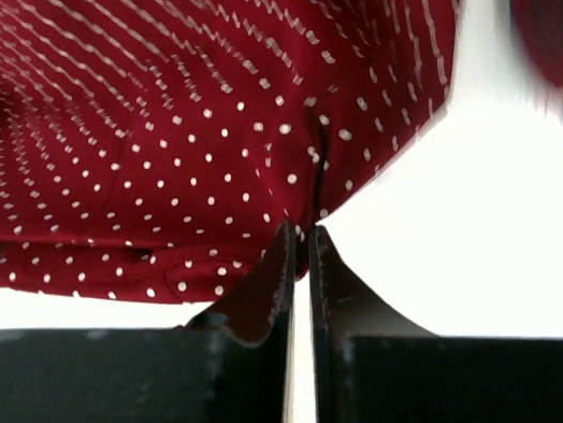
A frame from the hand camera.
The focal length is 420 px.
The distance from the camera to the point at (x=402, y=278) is 254 millimetres.
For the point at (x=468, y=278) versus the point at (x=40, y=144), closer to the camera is the point at (x=468, y=278).
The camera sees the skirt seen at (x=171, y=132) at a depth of 243 millimetres.
